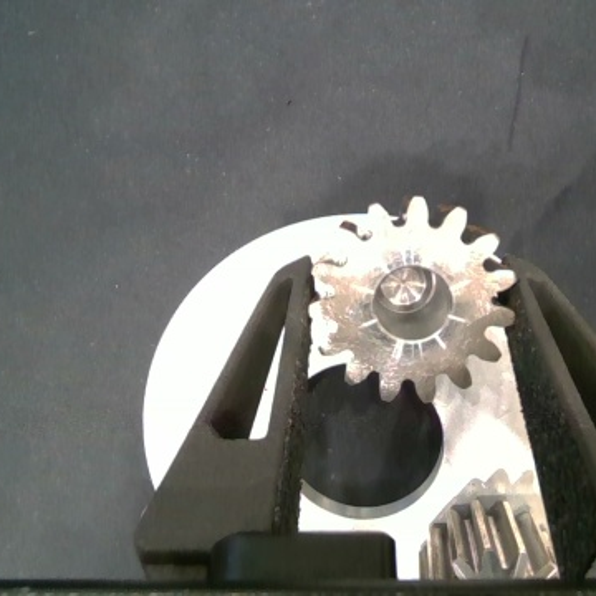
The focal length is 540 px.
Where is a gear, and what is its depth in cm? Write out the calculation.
Position in the image: (404, 312)
Opposite edges: (318, 291), (503, 307)
Span in the image = sqrt((503 - 318)^2 + (307 - 291)^2) = 186 px
Physical span: about 3.7 cm
Depth = focal length * physical span / span in the image = 540 * 3.7 / 186 = 10.7 cm
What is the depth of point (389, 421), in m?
0.169
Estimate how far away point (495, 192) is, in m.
0.156
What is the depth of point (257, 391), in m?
0.091
